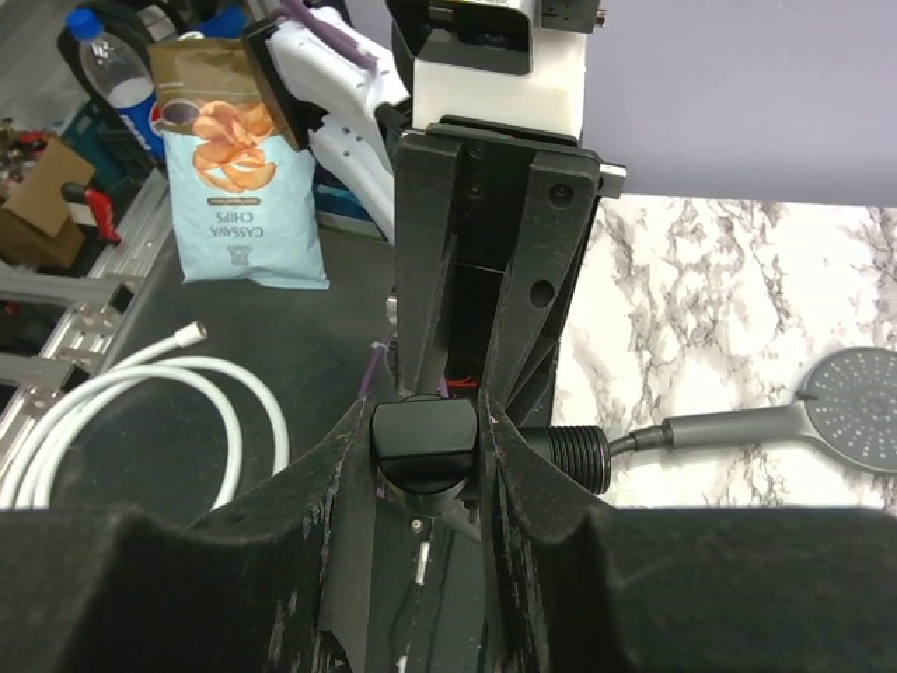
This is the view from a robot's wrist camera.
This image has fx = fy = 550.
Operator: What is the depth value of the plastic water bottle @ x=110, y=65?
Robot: 0.647 metres
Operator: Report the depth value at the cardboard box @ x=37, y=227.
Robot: 1.596 metres
